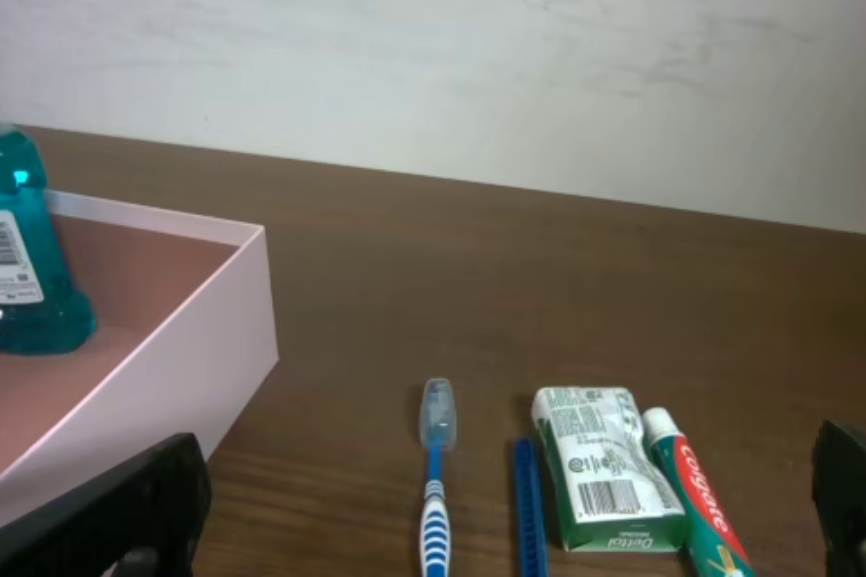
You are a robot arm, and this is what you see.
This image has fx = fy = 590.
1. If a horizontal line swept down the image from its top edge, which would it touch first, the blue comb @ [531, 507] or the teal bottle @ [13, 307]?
the teal bottle
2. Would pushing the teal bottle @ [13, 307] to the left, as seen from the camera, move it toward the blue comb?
no
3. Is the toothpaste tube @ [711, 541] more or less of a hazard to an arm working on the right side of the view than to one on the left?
more
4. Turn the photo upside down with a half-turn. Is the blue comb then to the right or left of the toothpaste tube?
right
